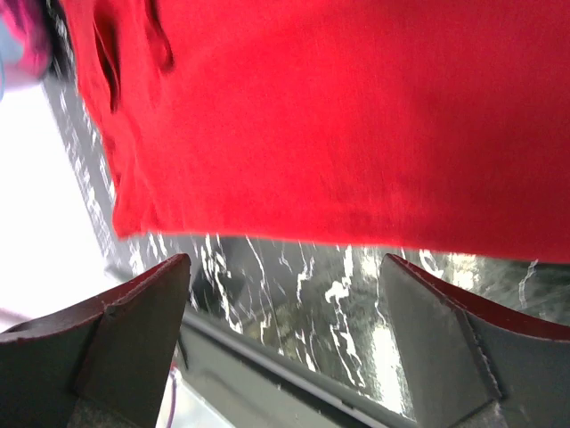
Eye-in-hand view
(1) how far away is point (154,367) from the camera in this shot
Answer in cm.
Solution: 11.1 cm or so.
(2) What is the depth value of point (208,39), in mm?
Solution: It's about 232 mm away.
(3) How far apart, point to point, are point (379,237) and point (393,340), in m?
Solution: It's about 0.066 m.
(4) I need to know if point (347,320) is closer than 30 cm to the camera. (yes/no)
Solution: Yes.
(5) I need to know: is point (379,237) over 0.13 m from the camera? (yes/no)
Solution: Yes.
